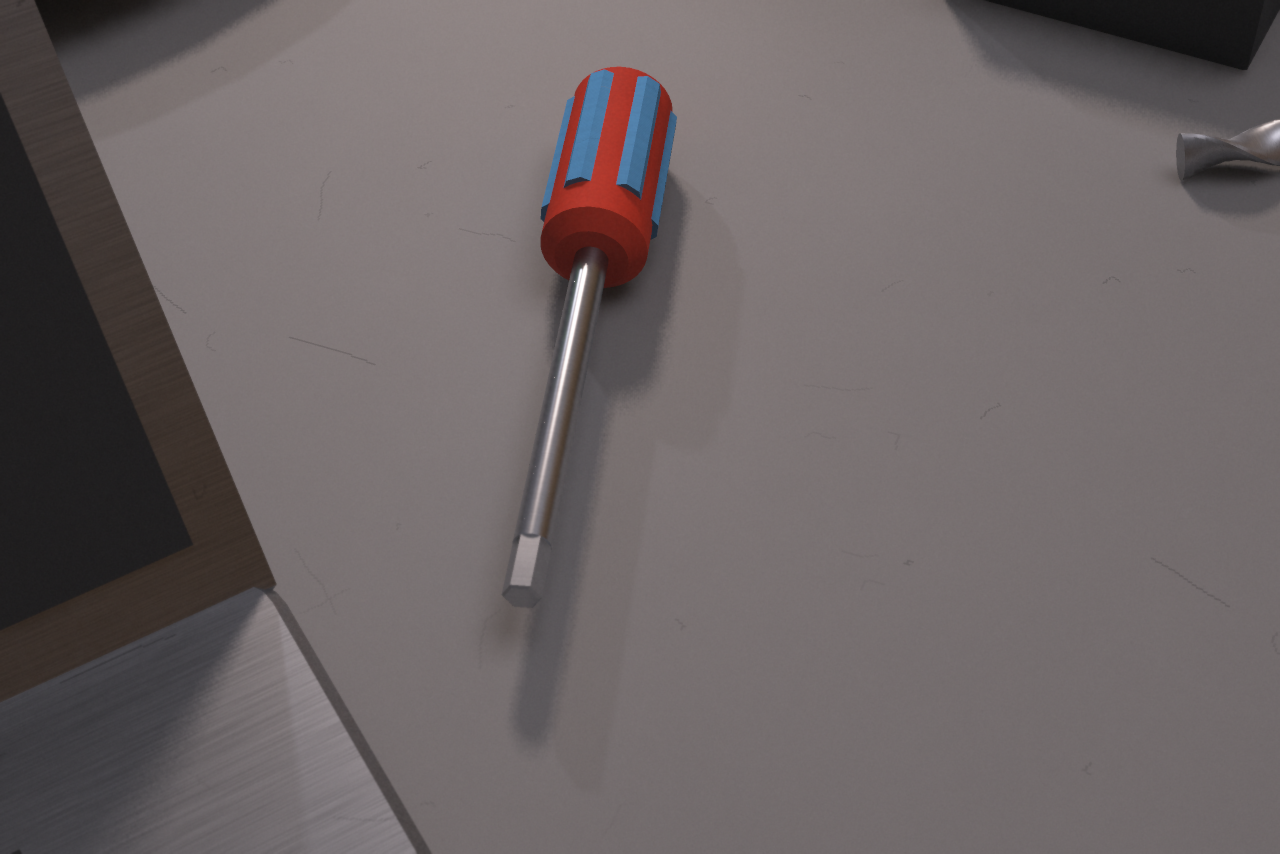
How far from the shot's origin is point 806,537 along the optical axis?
0.294 metres

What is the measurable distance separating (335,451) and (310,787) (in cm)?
7.4

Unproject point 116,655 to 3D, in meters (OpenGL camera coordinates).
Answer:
(-0.076, -0.033, -0.269)

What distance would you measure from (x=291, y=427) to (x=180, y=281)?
0.045m

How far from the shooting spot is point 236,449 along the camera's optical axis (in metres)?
0.312

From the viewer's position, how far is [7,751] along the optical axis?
0.847 feet

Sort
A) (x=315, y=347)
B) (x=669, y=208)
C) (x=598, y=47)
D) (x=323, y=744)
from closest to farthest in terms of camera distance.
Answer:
(x=323, y=744), (x=315, y=347), (x=669, y=208), (x=598, y=47)

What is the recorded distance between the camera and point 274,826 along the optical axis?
0.815 ft

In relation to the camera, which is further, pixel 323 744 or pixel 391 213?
pixel 391 213

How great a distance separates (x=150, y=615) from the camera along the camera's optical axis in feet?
0.888

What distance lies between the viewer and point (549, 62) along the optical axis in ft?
1.255

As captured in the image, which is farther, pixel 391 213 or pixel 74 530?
pixel 391 213

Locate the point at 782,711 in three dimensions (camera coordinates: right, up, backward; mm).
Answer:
(21, -42, -272)

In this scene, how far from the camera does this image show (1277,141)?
34.7 cm

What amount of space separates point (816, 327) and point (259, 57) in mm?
140

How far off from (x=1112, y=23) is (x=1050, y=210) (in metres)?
0.058

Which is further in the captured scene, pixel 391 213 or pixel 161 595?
pixel 391 213

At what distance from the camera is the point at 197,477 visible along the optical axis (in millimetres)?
271

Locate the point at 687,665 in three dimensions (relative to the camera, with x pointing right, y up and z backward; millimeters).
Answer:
(7, -36, -278)

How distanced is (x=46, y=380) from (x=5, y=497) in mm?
17

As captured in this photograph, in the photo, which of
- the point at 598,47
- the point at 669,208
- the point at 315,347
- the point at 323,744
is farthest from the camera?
the point at 598,47

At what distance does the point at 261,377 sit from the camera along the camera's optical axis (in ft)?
1.060

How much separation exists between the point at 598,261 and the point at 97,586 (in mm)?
104
